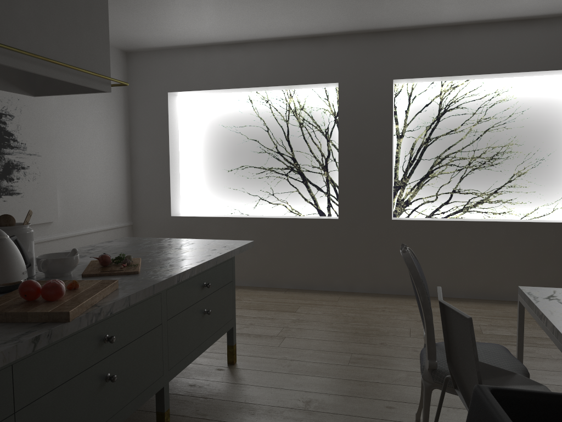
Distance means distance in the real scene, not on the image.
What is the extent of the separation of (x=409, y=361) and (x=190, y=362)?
1.34 m

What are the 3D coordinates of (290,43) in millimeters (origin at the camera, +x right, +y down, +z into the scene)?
(90, -1569, 4569)

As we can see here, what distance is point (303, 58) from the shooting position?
14.9ft

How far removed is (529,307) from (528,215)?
276 cm

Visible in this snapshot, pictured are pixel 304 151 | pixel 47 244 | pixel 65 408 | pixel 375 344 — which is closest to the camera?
pixel 65 408

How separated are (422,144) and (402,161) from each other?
0.82ft

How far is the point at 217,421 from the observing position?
222cm

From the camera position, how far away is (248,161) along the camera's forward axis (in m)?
5.20

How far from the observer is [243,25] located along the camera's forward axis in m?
4.12

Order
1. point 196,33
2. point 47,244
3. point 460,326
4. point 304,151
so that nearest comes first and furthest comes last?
1. point 460,326
2. point 47,244
3. point 196,33
4. point 304,151

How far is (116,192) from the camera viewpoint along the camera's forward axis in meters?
4.87

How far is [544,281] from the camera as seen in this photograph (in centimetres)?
416

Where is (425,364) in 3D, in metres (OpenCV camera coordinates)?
(0.57, 0.61, 1.93)

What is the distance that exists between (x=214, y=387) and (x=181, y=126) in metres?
3.44

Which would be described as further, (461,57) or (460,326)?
(461,57)

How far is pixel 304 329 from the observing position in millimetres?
3507

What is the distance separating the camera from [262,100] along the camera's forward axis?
16.8 ft

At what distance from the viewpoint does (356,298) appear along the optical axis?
436 cm

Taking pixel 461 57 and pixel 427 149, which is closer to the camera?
pixel 461 57

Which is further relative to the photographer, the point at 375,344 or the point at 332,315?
the point at 332,315

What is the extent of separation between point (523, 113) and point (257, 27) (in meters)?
2.54

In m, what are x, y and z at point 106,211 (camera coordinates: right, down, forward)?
(-1.69, 0.00, 4.72)

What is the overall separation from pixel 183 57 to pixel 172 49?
0.51 ft
